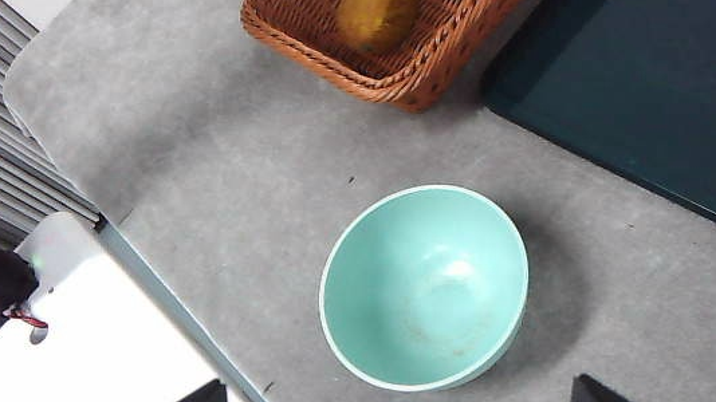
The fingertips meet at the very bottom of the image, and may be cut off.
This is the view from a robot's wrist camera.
> Of the dark tray located at 671,93 and the mint-green bowl located at 425,286, which is nearer to your fingertips?
mint-green bowl
